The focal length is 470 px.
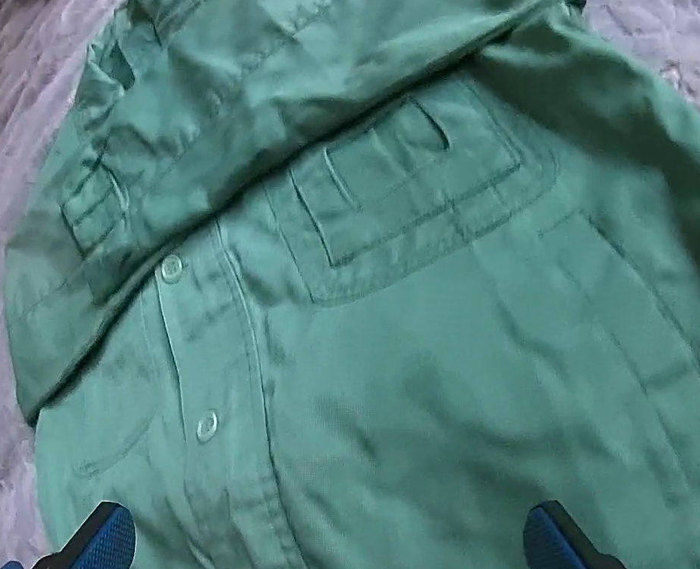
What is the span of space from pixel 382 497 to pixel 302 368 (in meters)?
0.07

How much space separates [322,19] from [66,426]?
0.35 m

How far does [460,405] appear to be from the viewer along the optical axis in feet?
0.54

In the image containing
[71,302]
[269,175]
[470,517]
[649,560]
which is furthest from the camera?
[71,302]

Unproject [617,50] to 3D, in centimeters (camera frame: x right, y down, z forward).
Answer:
(11.2, -10.6, 15.7)

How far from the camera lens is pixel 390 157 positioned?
21.7cm

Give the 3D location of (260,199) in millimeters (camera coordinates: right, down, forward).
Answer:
(-49, -48, 254)

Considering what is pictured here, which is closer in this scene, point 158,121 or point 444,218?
point 444,218

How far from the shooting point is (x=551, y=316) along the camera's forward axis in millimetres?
157

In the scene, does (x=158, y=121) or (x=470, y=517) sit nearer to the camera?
(x=470, y=517)

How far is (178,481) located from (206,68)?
10.49 inches

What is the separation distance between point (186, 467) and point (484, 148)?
0.720 ft

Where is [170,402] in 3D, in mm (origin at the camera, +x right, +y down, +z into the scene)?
(-104, 66, 250)

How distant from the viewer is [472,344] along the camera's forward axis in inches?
6.69

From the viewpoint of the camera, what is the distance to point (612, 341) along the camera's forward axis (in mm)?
143

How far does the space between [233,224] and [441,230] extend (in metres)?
0.12

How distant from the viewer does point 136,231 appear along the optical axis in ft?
0.94

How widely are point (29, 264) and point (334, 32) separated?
0.35m

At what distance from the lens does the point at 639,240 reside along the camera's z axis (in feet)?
0.49

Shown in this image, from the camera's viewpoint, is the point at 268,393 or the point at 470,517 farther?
the point at 268,393

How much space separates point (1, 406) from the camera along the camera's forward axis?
39.2cm

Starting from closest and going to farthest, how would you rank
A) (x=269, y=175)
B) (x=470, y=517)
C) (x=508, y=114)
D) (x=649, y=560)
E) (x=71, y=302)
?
1. (x=649, y=560)
2. (x=470, y=517)
3. (x=508, y=114)
4. (x=269, y=175)
5. (x=71, y=302)

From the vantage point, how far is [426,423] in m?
0.17
